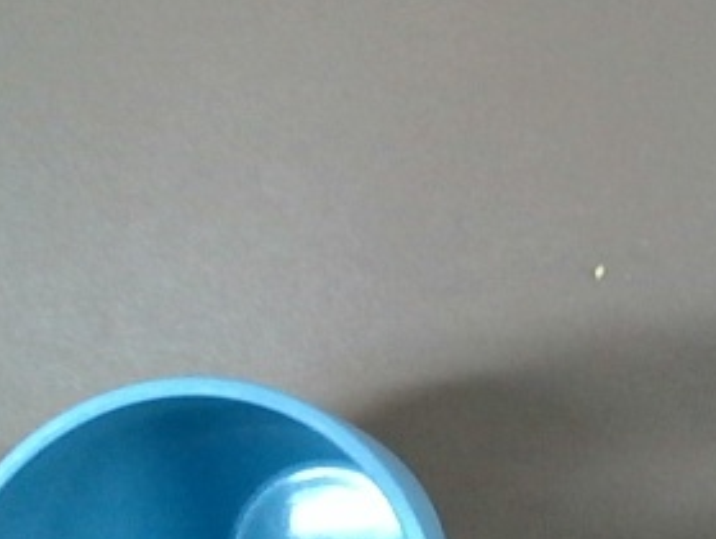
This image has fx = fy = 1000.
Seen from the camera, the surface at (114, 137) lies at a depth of 0.277 m.
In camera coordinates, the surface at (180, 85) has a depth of 0.277 m.
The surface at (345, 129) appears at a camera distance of 0.272 m.
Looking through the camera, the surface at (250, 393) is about 0.157 m away.
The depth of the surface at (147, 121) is 0.277 m.
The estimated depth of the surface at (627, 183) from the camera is 0.264 m.
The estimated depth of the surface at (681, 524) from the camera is 0.254 m.
